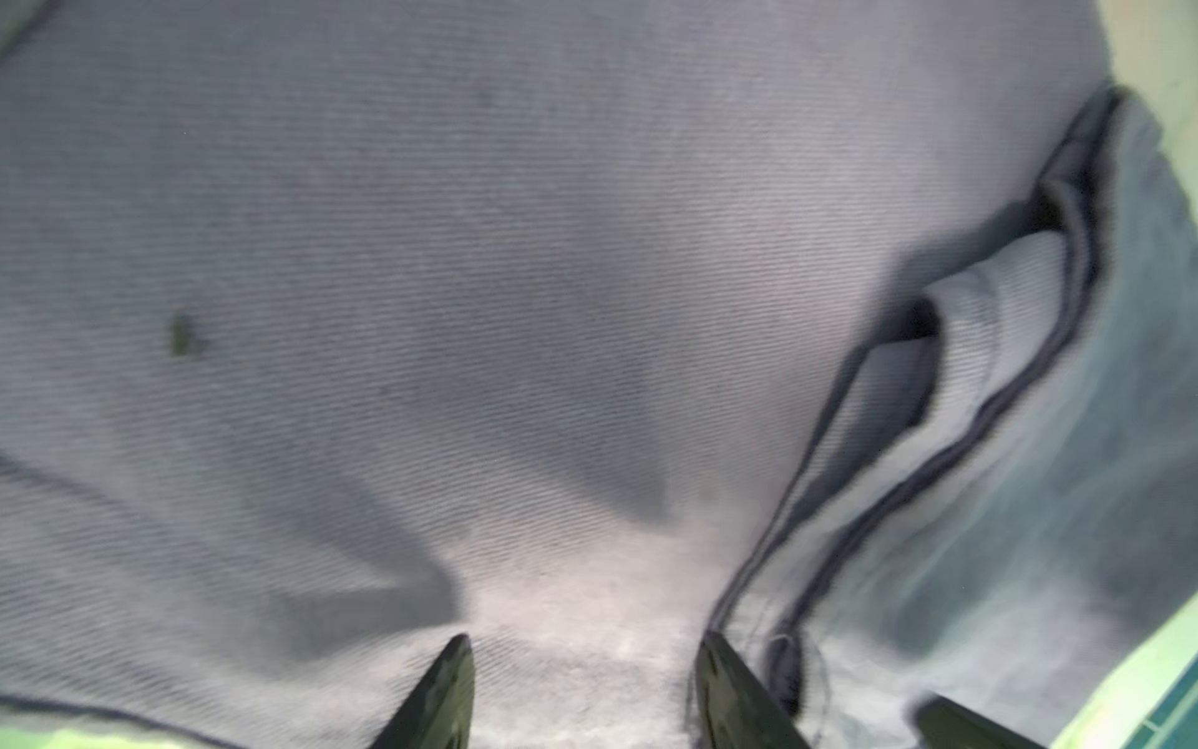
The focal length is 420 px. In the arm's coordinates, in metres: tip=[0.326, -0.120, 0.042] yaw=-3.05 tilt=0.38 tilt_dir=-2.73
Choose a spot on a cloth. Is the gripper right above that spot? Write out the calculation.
Cloth: pixel (534, 248)
Going straight down, the gripper lands at: (549, 570)
Offset right in the image: about -0.001 m
Offset up in the image: about 0.078 m
Image right, in the arm's axes = (cos(yaw), sin(yaw)) = (cos(-3.05), sin(-3.05)) = (-0.996, -0.091)
Image up, in the arm's axes = (-sin(yaw), cos(yaw)) = (0.091, -0.996)
Move = offset right * image right + offset up * image up = -0.001 * (-0.996, -0.091) + 0.078 * (0.091, -0.996) = (0.008, -0.078) m
New position = tip + move = (0.326, -0.120) + (0.008, -0.078) = (0.334, -0.198) m
Distance to move = sqrt(0.008^2 + (-0.078)^2) = 0.078 m
Lined up (within 0.02 m)? 0.078 >= 0.02, so no
